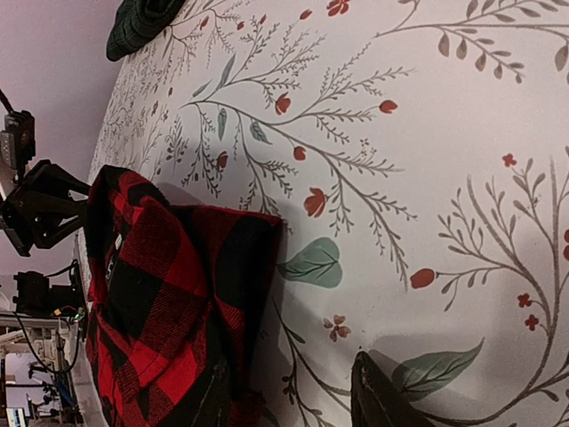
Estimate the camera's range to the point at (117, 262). 123 millimetres.
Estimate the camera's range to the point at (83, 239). 563 millimetres.
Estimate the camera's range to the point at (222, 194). 169 millimetres.
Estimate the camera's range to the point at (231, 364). 112 millimetres.
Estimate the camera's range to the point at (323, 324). 110 millimetres.
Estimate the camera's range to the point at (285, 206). 133 millimetres.
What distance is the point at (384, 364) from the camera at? 90 millimetres.
